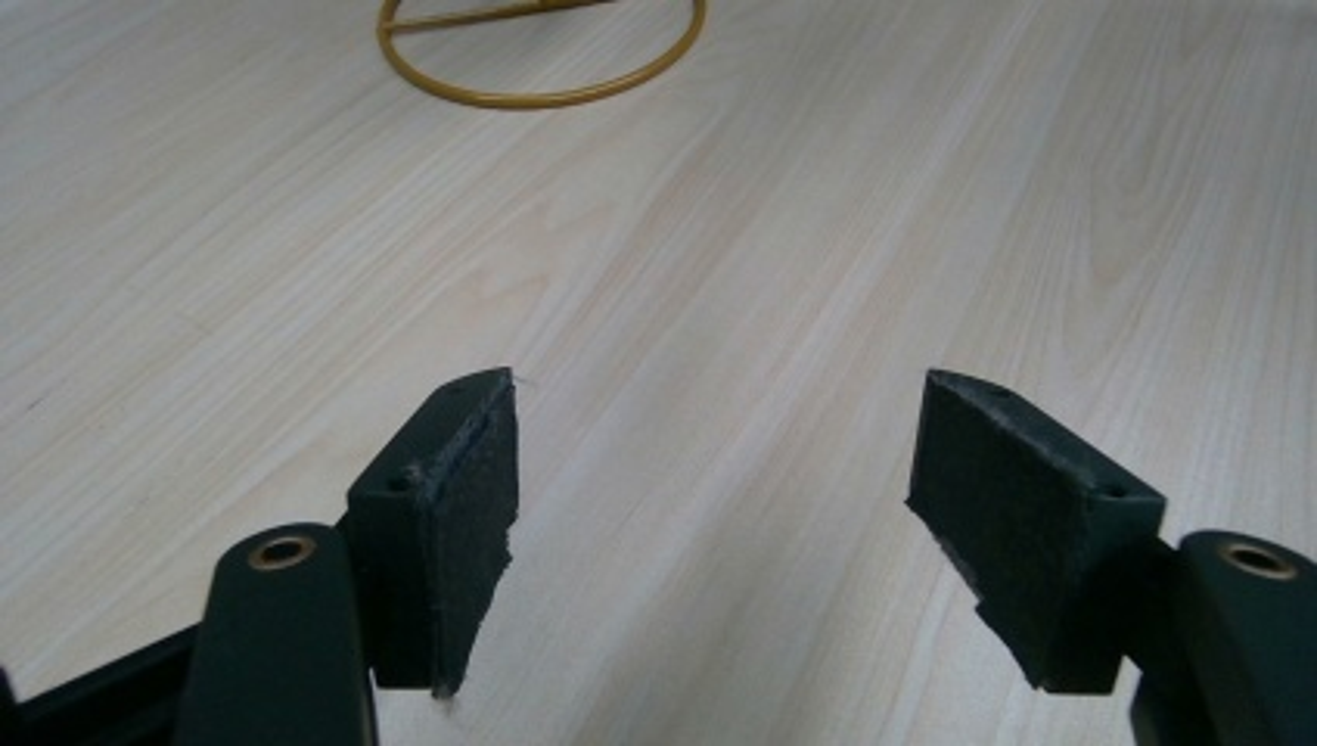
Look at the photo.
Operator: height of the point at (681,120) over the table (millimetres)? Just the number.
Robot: 0
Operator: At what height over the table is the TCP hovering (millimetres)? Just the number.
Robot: 81
